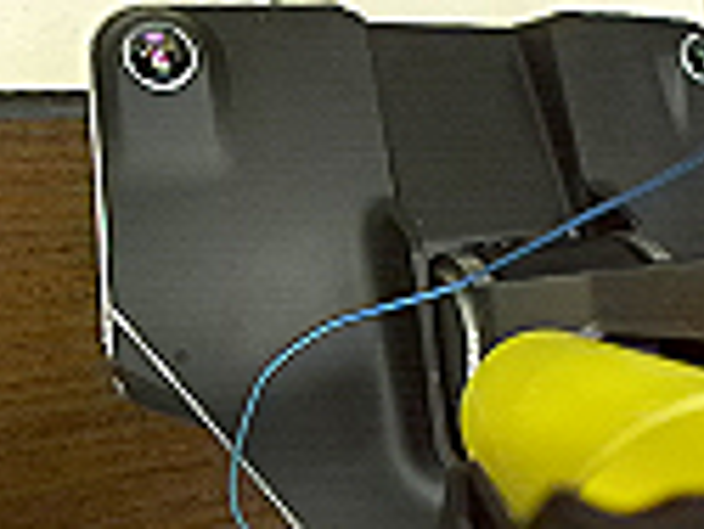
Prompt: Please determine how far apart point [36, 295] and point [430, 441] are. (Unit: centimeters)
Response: 47.7

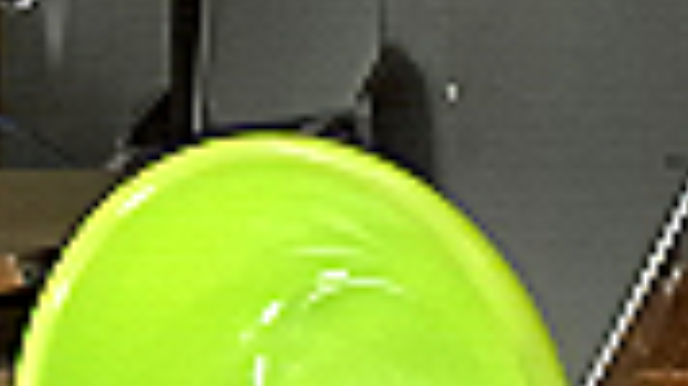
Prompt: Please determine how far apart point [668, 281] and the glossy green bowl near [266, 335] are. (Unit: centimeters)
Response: 31.9

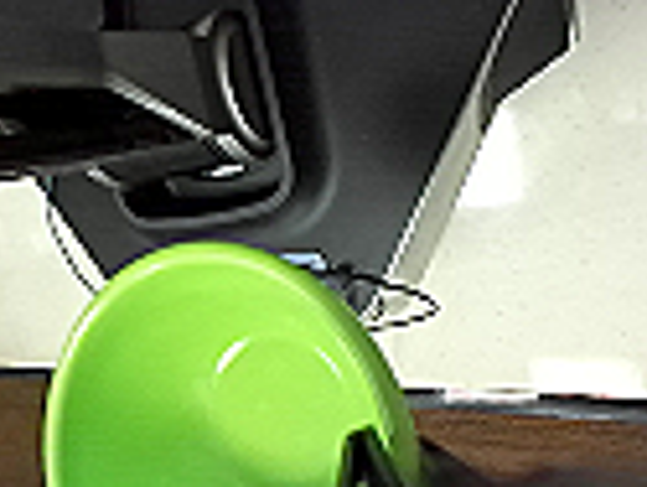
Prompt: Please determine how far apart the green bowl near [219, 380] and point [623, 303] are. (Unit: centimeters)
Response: 67.1

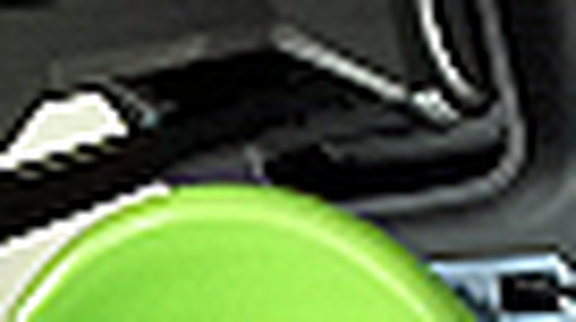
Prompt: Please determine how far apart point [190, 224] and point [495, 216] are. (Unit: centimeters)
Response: 32.7

